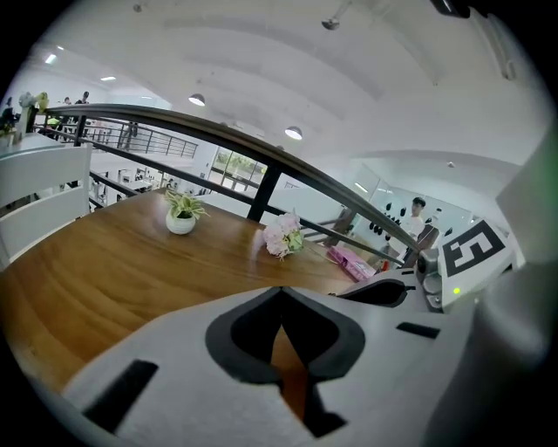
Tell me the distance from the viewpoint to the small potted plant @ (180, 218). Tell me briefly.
Maybe 222 mm.
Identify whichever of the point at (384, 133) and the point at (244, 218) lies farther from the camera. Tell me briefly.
It would be the point at (384, 133).
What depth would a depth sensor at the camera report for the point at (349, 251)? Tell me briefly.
It's roughly 567 mm from the lens.
